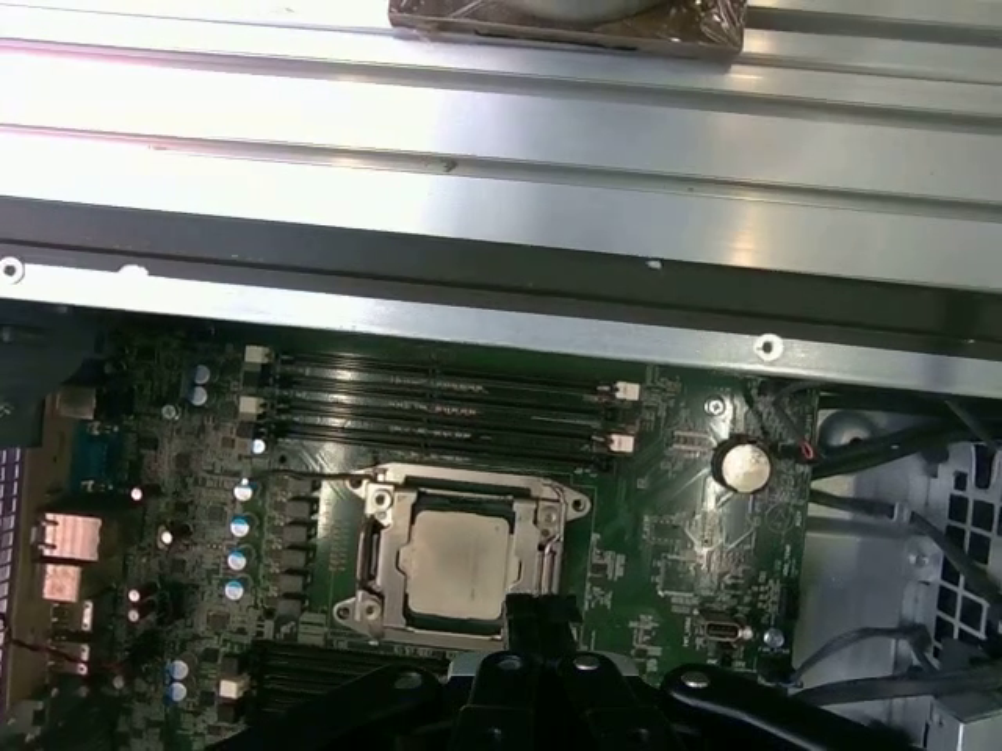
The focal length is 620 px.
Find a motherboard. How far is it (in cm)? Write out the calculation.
Position in the image: (318, 509)
Opposite edges: (48, 528), (797, 586)
Apparent span = sqrt((797 - 48)**2 + (586 - 528)**2) = 751 px
Actual span ~ 30.4 cm
Depth = focal length * actual span / apparent span = 620 * 30.4 / 751 = 25.1 cm
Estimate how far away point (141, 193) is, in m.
0.285
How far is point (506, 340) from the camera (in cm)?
11.3
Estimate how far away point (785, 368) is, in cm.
11.2
